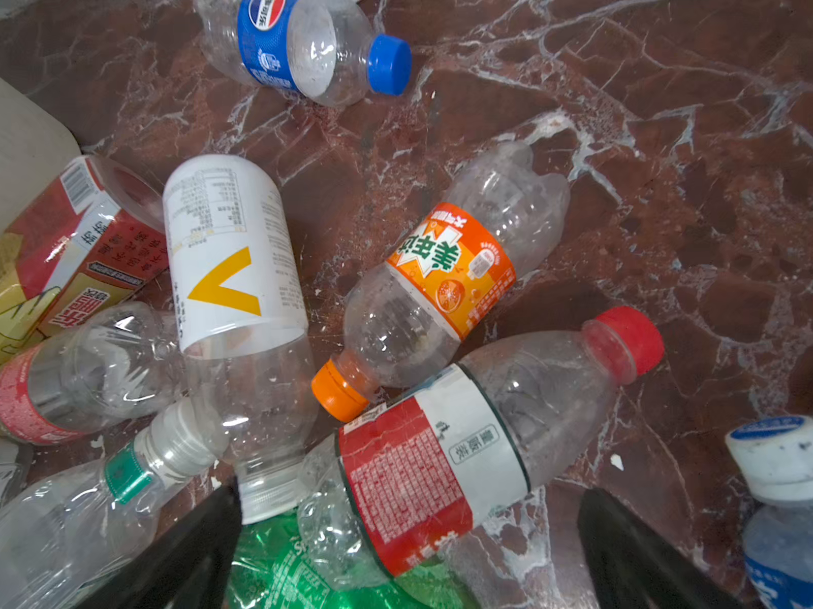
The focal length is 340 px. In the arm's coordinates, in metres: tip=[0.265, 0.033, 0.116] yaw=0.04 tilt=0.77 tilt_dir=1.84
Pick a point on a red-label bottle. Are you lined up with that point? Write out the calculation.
Red-label bottle: at (437, 463)
Going straight down, the gripper lands at: (423, 476)
Offset right in the image ≈ 0.005 m
Offset up in the image ≈ 0.004 m
Image right, in the arm's axes = (cos(yaw), sin(yaw)) = (cos(0.04), sin(0.04)) = (0.999, 0.040)
Image up, in the arm's axes = (-sin(yaw), cos(yaw)) = (-0.040, 0.999)
Move = offset right · image right + offset up · image up = 0.005 · (0.999, 0.040) + 0.004 · (-0.040, 0.999) = (0.005, 0.004) m
New position = tip + move = (0.265, 0.033) + (0.005, 0.004) = (0.270, 0.037) m
Distance to move = √(0.005² + 0.004²) = 0.006 m
Lined up (within 0.02 m)? 0.006 < 0.02, so yes
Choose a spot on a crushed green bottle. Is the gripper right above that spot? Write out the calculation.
Crushed green bottle: at (300, 575)
Going straight down, the gripper lands at: (423, 476)
Offset right in the image ≈ -0.060 m
Offset up in the image ≈ -0.044 m
Image right, in the arm's axes = (cos(yaw), sin(yaw)) = (cos(0.04), sin(0.04)) = (0.999, 0.040)
Image up, in the arm's axes = (-sin(yaw), cos(yaw)) = (-0.040, 0.999)
Move = offset right · image right + offset up · image up = -0.060 · (0.999, 0.040) + (-0.044) · (-0.040, 0.999) = (-0.058, -0.046) m
New position = tip + move = (0.265, 0.033) + (-0.058, -0.046) = (0.207, -0.013) m
Distance to move = √((-0.058)² + (-0.046)²) = 0.074 m
Lined up (within 0.02 m)? 0.074 ≥ 0.02, so no
